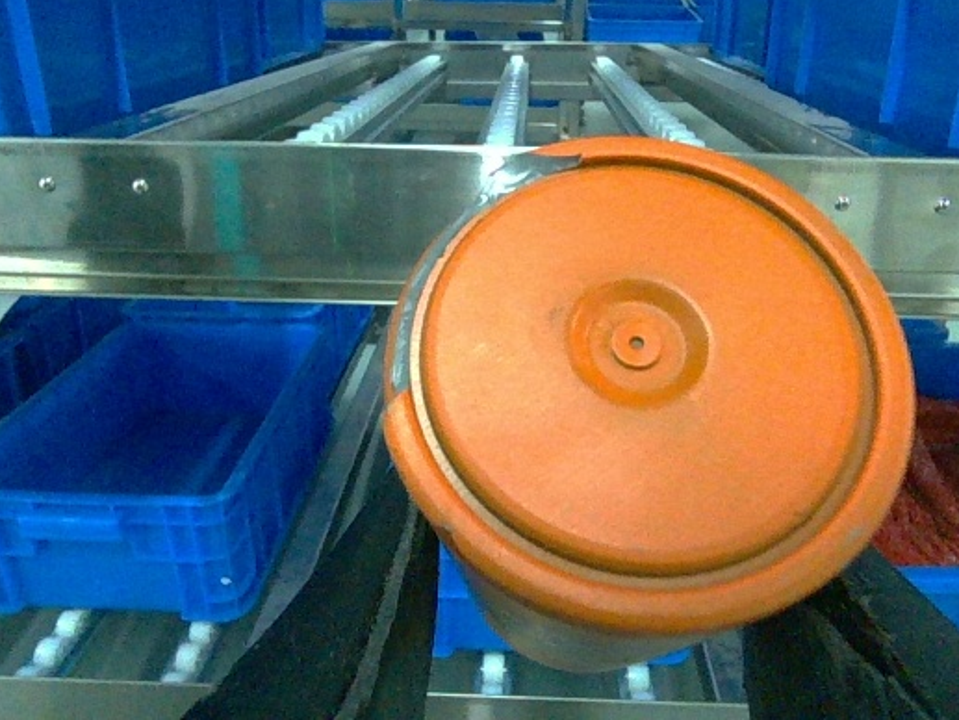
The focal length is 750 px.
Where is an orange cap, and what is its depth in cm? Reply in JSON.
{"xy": [639, 386], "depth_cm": 6.5}
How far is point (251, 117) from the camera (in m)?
0.659
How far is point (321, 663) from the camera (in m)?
0.061
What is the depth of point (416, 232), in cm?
44.1
